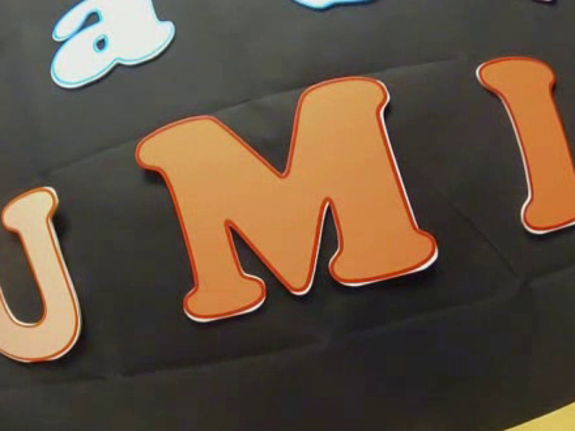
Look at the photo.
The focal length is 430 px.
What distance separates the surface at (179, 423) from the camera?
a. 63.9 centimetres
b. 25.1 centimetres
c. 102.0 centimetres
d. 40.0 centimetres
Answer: a
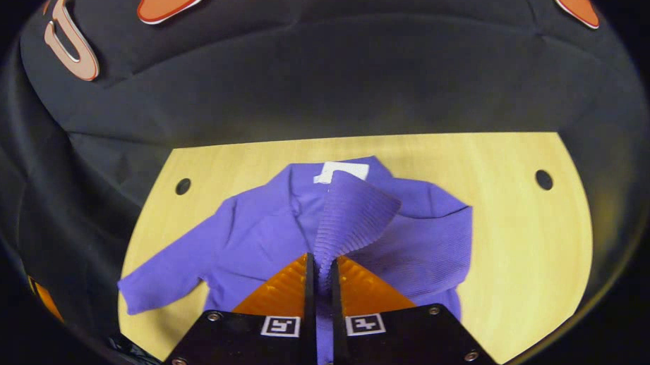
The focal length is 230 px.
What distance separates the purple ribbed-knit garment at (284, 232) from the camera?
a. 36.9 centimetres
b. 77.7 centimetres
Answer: a
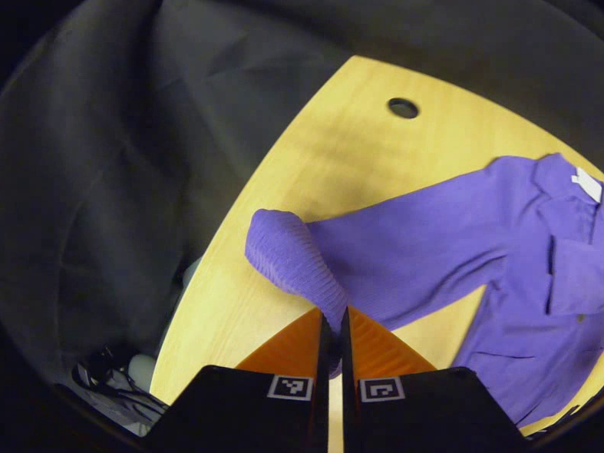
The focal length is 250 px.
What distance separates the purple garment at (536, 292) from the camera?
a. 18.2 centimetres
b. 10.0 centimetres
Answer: a
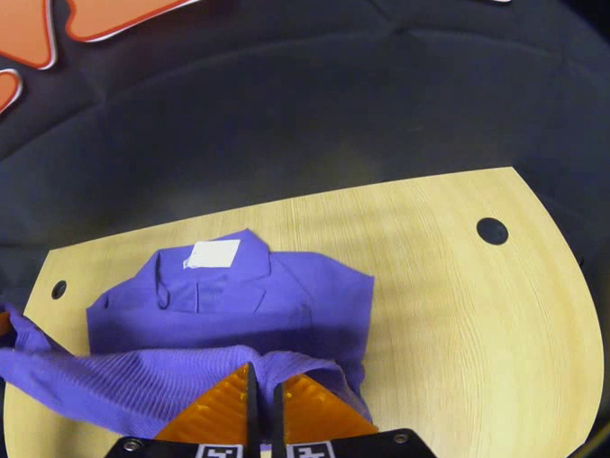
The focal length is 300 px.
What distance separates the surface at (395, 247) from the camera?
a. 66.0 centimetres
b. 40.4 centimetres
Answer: b
